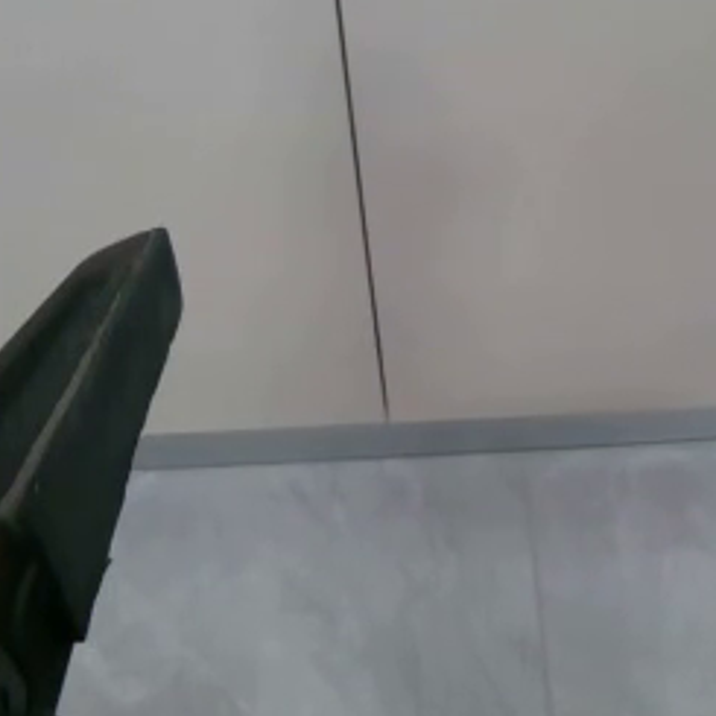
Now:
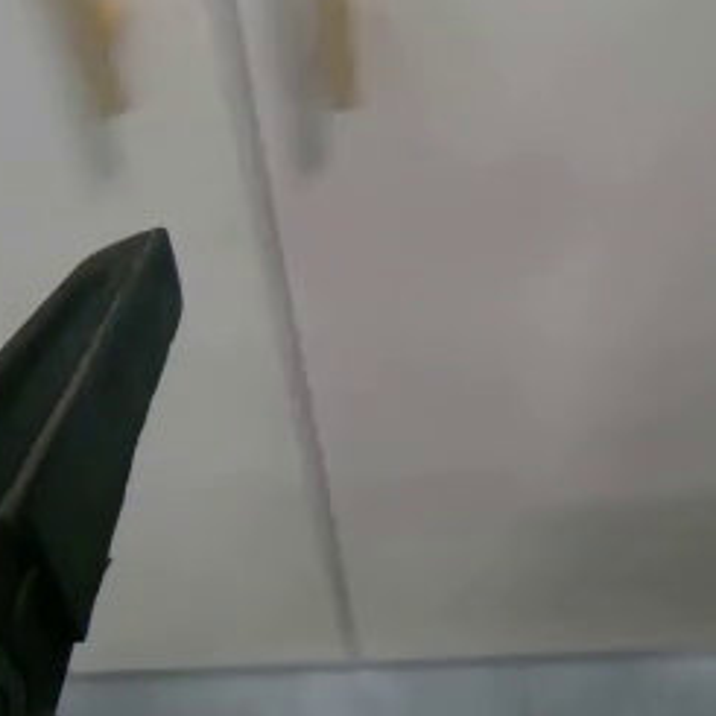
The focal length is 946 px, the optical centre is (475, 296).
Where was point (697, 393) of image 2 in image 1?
[651, 146]
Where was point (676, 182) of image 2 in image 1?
out of view
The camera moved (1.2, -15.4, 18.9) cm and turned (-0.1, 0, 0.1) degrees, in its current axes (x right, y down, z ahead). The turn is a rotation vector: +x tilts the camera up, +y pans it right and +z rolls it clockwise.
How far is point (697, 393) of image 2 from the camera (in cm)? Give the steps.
Match in image 1: (651, 146)
Lens distortion: small
Without the rotation = (651, 146) rotated by (0.1, 0, -0.1) degrees = (651, 144)
Disparity in y = 144 − 393 = -249 px
Pixels from centre = 144 − 296 = -152 px
Depth = (focal length × move down − pixels from centre × move ahead) / disparity = (946 × (-15.4) − (-152) × 18.9) / (-249) = (-14568.4 − (-2872.8)) / (-249) = -11695.6 / (-249) = 47.0 cm
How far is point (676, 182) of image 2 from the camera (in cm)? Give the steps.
Match in image 1: out of view, so can't triangulate
Estimated depth ≈ 38.1 cm
